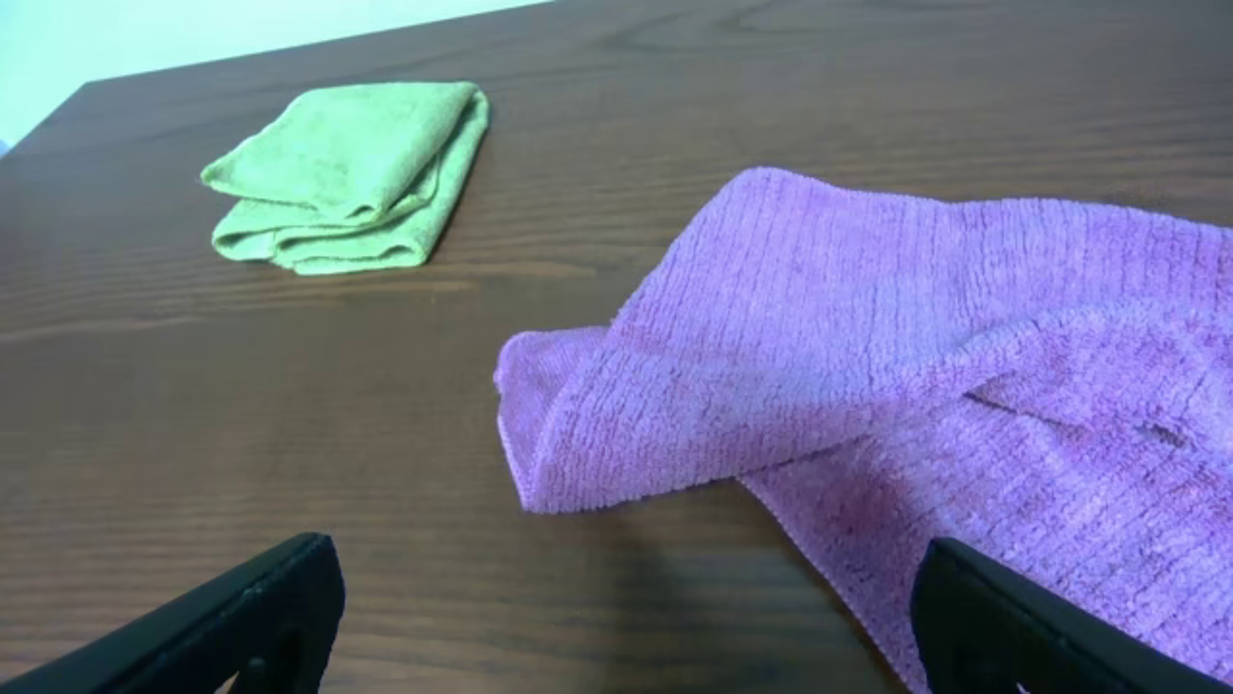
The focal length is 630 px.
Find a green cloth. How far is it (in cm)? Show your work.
Location: (343, 176)
Opposite edges: (215, 189), (467, 169)
Size in the image = √((467 − 215)² + (189 − 169)²) = 253 px
Actual size ≈ 14.6 cm
Distance from the camera = focal length × actual size ÷ size in the image = 630 × 14.6 ÷ 253 = 36.4 cm
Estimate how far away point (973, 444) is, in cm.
20.6
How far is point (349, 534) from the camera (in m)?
0.24
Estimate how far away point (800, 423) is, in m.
0.21
